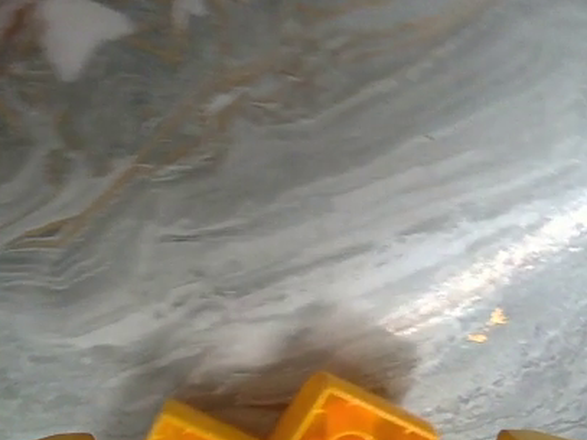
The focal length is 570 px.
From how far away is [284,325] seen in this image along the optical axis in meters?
0.154

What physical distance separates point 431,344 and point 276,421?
0.167 ft

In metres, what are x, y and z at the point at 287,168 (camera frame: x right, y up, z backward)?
(-0.001, 0.013, -0.141)

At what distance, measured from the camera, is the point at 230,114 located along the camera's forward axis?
138 millimetres

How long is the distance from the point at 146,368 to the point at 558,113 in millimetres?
128

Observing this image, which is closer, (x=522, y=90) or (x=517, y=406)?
(x=522, y=90)

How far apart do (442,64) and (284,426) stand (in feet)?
0.326

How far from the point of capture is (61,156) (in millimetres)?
143

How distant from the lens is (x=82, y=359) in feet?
0.528

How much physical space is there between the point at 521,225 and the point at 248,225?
69 millimetres

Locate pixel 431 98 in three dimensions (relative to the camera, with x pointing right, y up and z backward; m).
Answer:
(0.032, 0.028, -0.135)

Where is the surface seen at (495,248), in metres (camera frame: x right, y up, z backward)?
(0.051, -0.007, -0.145)

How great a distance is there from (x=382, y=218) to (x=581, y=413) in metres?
0.082

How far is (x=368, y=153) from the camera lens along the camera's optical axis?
0.456 feet

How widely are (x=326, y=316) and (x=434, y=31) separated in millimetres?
76

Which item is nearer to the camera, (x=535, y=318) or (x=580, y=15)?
(x=580, y=15)

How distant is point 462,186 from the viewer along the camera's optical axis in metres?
0.140

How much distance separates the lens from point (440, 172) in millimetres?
140

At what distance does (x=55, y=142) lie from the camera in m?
0.142

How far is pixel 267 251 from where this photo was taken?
0.486ft
